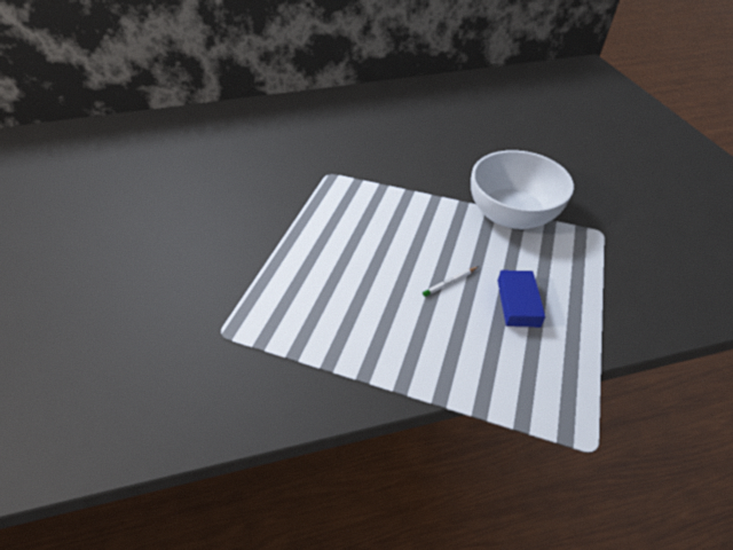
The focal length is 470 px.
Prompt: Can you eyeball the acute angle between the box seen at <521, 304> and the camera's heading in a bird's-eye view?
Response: 3 deg

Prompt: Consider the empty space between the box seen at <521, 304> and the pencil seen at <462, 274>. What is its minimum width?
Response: 3 centimeters

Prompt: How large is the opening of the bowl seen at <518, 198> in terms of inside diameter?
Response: 14 centimeters

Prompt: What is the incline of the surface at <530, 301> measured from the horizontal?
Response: 0 deg

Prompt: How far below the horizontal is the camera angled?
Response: 48 deg

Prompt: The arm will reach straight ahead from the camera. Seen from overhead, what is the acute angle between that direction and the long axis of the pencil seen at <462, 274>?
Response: 59 deg

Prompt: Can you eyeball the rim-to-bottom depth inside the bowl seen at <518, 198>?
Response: 6 centimeters

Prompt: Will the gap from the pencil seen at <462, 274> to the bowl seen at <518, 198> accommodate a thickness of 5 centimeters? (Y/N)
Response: Y

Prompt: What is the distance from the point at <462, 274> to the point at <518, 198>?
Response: 21 centimeters

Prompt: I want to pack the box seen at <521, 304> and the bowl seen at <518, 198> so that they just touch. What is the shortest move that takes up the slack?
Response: 8 centimeters

